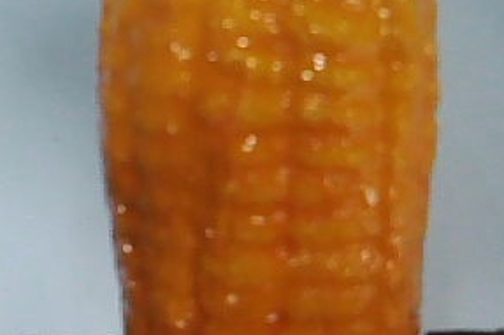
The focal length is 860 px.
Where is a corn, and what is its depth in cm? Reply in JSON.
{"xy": [271, 13], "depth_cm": 8.9}
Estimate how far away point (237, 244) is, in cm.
9.3
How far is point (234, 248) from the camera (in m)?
0.093
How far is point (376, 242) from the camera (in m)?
0.096
